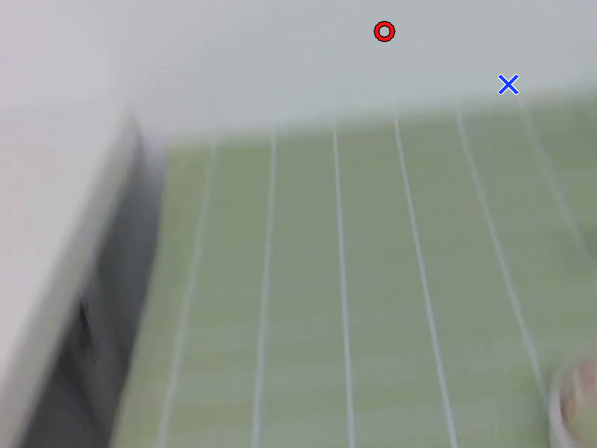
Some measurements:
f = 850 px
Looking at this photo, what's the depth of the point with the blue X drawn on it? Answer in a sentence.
The camera is separated from the point with the blue X drawn on it by 68.8 cm.
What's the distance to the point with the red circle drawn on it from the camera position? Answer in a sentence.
The distance between the lens and the point with the red circle drawn on it is 67.1 cm.
